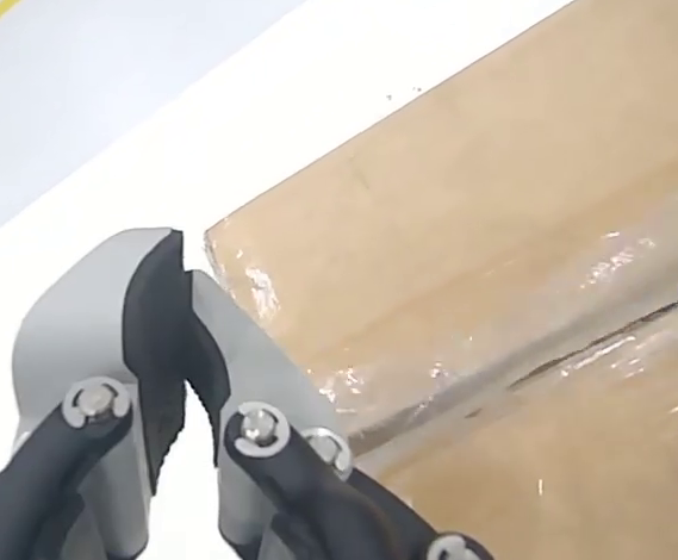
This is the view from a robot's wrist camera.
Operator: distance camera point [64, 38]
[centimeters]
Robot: Its depth is about 168 centimeters.
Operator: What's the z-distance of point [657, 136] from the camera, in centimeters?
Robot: It's 22 centimeters away.
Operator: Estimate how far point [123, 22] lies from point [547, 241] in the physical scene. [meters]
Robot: Looks like 1.75 meters.
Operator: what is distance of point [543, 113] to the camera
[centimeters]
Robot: Estimated at 24 centimeters.
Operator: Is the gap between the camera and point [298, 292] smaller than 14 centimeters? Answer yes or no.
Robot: no
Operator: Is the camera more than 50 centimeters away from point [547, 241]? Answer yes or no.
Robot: no
